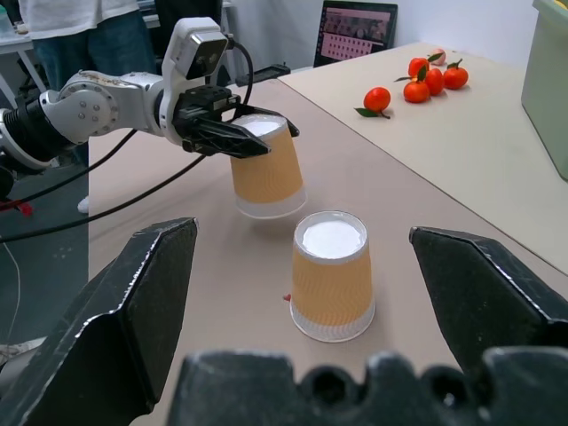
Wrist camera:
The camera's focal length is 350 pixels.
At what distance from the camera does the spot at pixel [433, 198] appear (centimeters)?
40.1 centimeters
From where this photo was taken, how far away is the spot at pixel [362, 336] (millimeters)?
269 millimeters
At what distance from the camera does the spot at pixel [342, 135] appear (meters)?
0.550 meters
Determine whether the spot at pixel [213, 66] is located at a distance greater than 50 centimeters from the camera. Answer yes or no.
no
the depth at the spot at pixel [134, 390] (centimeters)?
6.5 centimeters
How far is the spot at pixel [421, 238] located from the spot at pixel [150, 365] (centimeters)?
7.6 centimeters
